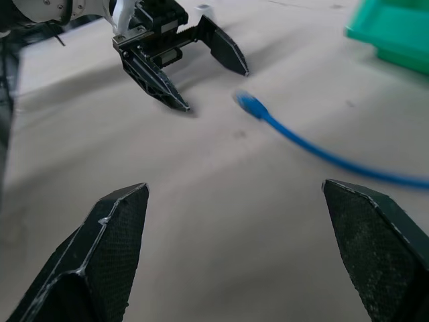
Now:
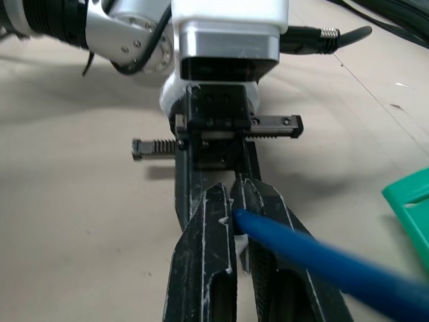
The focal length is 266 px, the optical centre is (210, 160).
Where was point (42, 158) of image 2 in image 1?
[90, 146]
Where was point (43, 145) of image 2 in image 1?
[86, 139]
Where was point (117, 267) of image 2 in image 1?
[178, 173]
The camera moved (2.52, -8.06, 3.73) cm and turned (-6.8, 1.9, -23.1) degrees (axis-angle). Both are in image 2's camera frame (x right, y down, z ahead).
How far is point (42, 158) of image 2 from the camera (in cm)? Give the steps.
Same point in image 1: (90, 146)
Lens distortion: small
Corrected for the turn = (90, 146) rotated by (6.8, -1.9, 23.1) degrees = (99, 64)
Parallax in y = 64 - 158 = -94 px
Pixels from centre = 64 - 160 = -96 px
Depth = (focal length * move down - pixels from centre * move ahead) / parallax = (266 * (-8.06) - (-96) * 3.73) / (-94) = (-2143.96 - (-358.08)) / (-94) = -1785.88 / (-94) = 19.0 cm
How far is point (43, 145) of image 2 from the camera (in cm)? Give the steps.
Same point in image 1: (86, 139)
Lens distortion: small
Corrected for the turn = (86, 139) rotated by (6.8, -1.9, 23.1) degrees = (97, 56)
Parallax in y = 56 - 145 = -89 px
Pixels from centre = 56 - 160 = -104 px
Depth = (focal length * move down - pixels from centre * move ahead) / parallax = (266 * (-8.06) - (-104) * 3.73) / (-89) = (-2143.96 - (-387.92)) / (-89) = -1756.04 / (-89) = 19.7 cm
